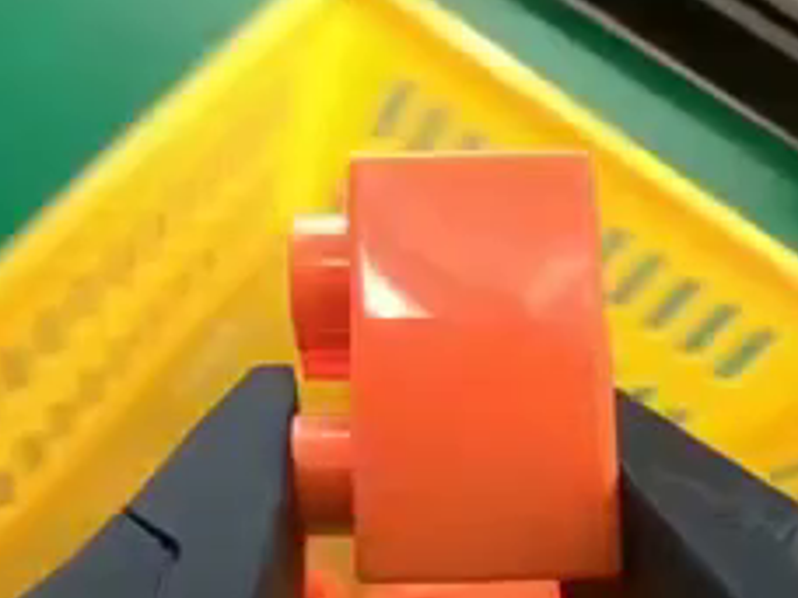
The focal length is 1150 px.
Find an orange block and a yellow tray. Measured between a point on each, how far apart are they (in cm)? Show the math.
Orange block: at (456, 358), depth ≈ 8.3 cm
Yellow tray: at (103, 319), depth ≈ 16.4 cm
Difference in the image plane ≈ 4.3 cm
Depth difference = 16.4 - 8.3 = 8.1 cm
Distance = √(difference in the image plane² + depth difference²) = √(4.3² + 8.1²) = 9.2 cm
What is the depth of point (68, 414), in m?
0.167
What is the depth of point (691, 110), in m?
0.270
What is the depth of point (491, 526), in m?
0.082
